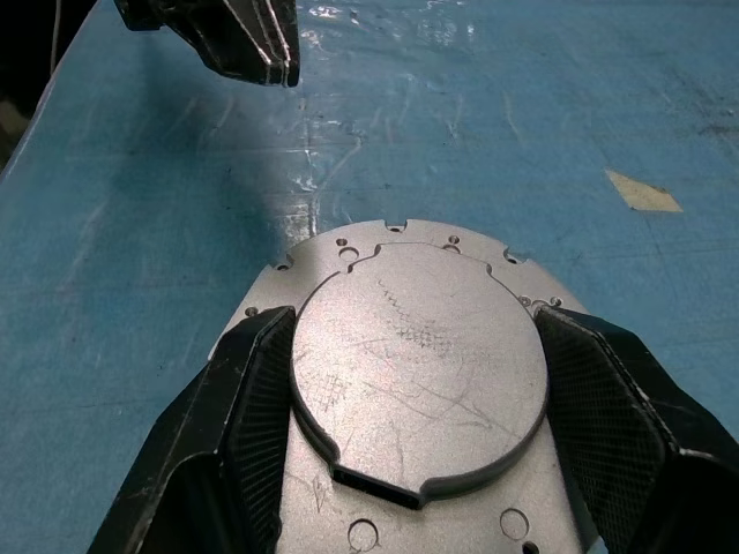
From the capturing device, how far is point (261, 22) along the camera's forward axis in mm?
91

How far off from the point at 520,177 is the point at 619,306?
72 mm

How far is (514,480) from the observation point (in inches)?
3.26

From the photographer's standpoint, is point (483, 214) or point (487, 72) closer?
point (483, 214)

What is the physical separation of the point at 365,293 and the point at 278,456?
0.129ft

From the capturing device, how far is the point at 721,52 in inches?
12.05

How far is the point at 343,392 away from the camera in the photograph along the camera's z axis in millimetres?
88

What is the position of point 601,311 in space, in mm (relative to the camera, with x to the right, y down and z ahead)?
(83, 12, 159)

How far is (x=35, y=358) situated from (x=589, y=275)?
18.5cm

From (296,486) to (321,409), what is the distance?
0.047 ft

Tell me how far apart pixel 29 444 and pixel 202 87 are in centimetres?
18.1

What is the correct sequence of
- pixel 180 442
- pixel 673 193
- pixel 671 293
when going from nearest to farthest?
pixel 180 442
pixel 671 293
pixel 673 193

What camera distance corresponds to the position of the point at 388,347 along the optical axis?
0.310 feet

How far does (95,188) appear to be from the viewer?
17.5cm

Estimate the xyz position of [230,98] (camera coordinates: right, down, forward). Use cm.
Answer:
(-6.7, -8.9, 22.5)

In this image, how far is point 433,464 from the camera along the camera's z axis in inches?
3.13

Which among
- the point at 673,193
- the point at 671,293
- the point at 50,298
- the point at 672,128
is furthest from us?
the point at 672,128

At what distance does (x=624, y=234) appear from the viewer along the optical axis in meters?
0.185

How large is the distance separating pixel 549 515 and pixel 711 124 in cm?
26.2

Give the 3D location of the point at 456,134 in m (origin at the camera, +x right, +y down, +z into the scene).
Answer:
(0.045, -0.070, 0.221)

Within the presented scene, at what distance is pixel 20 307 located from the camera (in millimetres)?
139

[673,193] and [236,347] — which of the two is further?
[673,193]

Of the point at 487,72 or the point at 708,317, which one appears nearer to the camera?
the point at 708,317
